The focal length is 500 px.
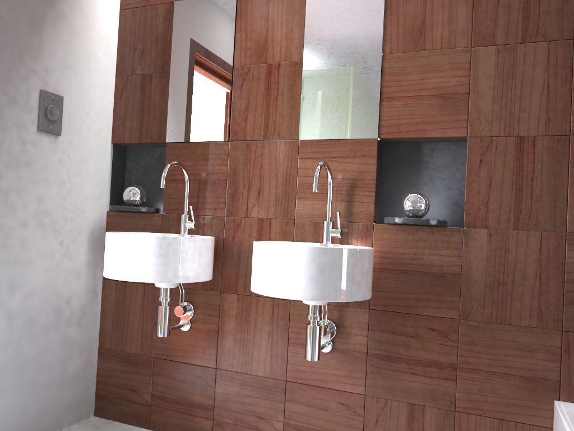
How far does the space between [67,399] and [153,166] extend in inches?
43.3

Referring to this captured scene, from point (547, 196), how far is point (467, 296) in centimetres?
42

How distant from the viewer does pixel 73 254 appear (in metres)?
2.15

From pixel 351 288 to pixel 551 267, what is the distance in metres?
0.67

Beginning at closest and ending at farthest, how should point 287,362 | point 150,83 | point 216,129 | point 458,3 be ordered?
point 458,3 < point 287,362 < point 216,129 < point 150,83

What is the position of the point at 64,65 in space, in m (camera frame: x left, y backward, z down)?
(0.93, -2.07, -0.62)

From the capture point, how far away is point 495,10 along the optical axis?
5.67 feet

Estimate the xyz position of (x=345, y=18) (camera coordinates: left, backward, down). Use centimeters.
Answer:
(-23, -193, -76)

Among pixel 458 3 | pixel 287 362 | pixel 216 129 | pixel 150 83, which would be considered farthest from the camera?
pixel 150 83

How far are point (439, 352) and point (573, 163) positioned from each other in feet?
2.53

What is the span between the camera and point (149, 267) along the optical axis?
175cm

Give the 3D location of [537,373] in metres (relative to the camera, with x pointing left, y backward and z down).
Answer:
(-0.82, -1.63, 0.52)

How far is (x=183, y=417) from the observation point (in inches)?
83.7

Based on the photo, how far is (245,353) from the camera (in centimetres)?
203

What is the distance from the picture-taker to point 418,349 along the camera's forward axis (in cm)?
177

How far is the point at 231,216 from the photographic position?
2081 millimetres

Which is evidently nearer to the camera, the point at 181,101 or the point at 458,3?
the point at 458,3

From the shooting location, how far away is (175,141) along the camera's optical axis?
2197 mm

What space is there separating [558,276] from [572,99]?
580mm

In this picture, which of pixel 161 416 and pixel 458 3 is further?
pixel 161 416

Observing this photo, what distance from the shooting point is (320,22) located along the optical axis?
1.96 meters

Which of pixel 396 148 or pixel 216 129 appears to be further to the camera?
pixel 216 129

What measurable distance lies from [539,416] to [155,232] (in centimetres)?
164
